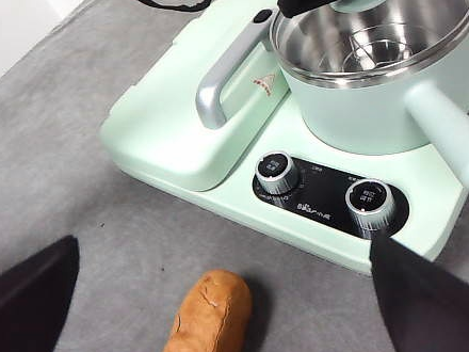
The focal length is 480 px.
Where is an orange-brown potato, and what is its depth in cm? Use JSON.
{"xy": [208, 328], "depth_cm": 36.6}
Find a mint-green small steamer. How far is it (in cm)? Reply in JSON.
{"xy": [375, 104], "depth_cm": 35.4}
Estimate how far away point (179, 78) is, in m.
0.528
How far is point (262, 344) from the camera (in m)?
0.390
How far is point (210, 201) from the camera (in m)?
0.440
